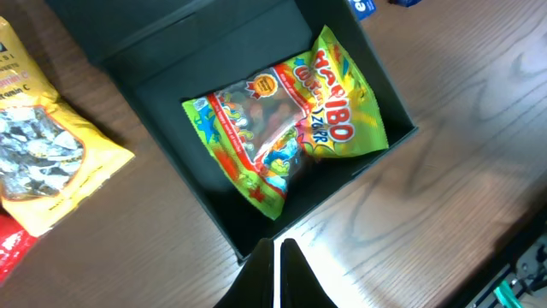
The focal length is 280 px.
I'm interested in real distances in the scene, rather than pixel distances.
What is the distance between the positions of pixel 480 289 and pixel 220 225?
0.361 metres

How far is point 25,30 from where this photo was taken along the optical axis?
0.800 feet

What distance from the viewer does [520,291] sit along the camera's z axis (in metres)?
0.374

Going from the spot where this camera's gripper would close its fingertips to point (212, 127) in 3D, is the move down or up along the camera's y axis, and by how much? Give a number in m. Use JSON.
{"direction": "up", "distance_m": 0.059}

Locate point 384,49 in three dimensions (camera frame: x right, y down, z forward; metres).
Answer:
(0.130, -0.126, 0.331)

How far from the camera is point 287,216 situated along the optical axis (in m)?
0.245

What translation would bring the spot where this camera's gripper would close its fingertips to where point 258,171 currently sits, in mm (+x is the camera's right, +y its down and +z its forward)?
(-15, -17, 169)

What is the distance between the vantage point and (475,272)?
0.380 meters

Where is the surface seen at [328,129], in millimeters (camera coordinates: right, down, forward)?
(53, -25, 280)

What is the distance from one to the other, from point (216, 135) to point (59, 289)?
0.680ft

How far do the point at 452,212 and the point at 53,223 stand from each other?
1.479 feet

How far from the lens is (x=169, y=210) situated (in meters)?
0.280

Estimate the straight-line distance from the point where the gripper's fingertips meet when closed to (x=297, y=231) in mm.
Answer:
227

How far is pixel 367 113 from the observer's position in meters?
0.272

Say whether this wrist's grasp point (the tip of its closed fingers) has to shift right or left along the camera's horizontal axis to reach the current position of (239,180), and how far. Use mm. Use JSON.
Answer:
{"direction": "left", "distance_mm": 33}

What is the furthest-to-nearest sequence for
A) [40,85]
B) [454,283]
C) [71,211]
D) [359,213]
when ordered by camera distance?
[454,283] → [359,213] → [71,211] → [40,85]

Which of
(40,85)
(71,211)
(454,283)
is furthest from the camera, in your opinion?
(454,283)

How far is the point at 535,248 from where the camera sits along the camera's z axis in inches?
14.58

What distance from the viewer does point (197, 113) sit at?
0.270m

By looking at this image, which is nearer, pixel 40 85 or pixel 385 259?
pixel 40 85

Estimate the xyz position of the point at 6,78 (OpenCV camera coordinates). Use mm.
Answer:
(-201, -57, 206)

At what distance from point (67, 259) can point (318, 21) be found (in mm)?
337

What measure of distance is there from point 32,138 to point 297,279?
0.861 feet

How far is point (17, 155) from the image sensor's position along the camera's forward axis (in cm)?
22.3

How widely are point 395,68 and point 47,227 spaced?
0.397 meters

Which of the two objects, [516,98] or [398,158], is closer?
[398,158]

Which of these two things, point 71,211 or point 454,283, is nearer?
point 71,211
